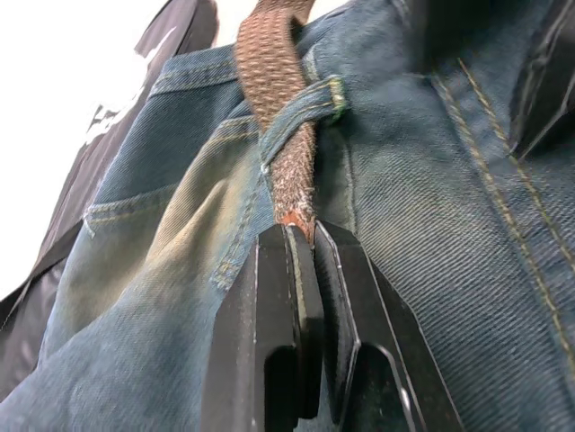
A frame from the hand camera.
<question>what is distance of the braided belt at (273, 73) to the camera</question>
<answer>about 5.2 inches</answer>
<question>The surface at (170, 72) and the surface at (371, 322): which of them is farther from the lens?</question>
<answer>the surface at (170, 72)</answer>
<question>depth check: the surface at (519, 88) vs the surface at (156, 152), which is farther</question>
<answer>the surface at (156, 152)</answer>
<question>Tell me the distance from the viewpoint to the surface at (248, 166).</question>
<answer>about 5.2 inches</answer>
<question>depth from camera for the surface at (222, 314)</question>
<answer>about 2.6 inches</answer>
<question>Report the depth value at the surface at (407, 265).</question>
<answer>about 3.6 inches</answer>
